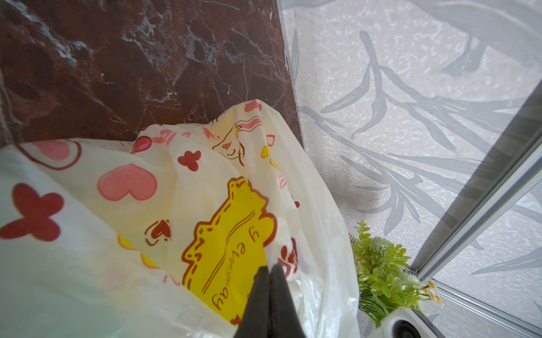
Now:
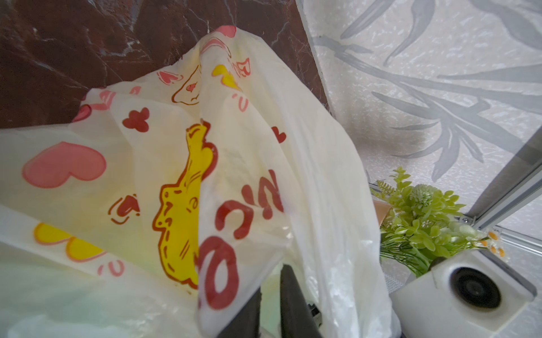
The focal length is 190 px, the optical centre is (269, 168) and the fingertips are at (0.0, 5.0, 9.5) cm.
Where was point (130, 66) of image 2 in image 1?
[164, 111]
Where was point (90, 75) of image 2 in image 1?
[131, 113]
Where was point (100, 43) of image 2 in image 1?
[147, 90]
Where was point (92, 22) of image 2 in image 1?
[146, 75]
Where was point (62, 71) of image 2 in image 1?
[110, 107]
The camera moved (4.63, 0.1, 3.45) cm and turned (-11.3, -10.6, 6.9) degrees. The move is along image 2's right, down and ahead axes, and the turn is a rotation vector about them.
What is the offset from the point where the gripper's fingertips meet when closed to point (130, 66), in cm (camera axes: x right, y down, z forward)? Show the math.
Same point in image 1: (164, 111)
Lens distortion: small
Corrected for the turn = (164, 111) rotated by (11.3, 10.6, -6.9) degrees = (192, 85)
Parallax in x = 192 - 130 = 62 px
Pixels from centre = 192 - 269 = -77 px
Depth = (focal length * move right - pixels from centre * move ahead) / parallax = (190 * 4.63 - (-77) * 3.45) / 62 = (879.7 - (-265.65)) / 62 = 1145.35 / 62 = 18.5 cm
Right of the camera ≈ -13.6 cm
Down from the camera ≈ -9.3 cm
From the fingertips = (right, down, depth) - fingertips = (-13.6, -9.3, 18.5) - (0.0, 5.0, 9.5) = (-13.6, -14.3, 9.0) cm
Between the fingers? no
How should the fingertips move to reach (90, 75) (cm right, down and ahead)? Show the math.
Same point in image 1: (131, 113)
Lens distortion: small
Corrected for the turn = (131, 113) rotated by (11.3, 10.6, -6.9) degrees = (165, 93)
Parallax in x = 165 - 90 = 75 px
Pixels from centre = 165 - 269 = -104 px
Depth = (focal length * move right - pixels from centre * move ahead) / parallax = (190 * 4.63 - (-104) * 3.45) / 75 = (879.7 - (-358.8)) / 75 = 1238.5 / 75 = 16.5 cm
Right of the camera ≈ -15.6 cm
Down from the camera ≈ -7.6 cm
From the fingertips = (right, down, depth) - fingertips = (-15.6, -7.6, 16.5) - (0.0, 5.0, 9.5) = (-15.6, -12.6, 7.0) cm
Between the fingers? no
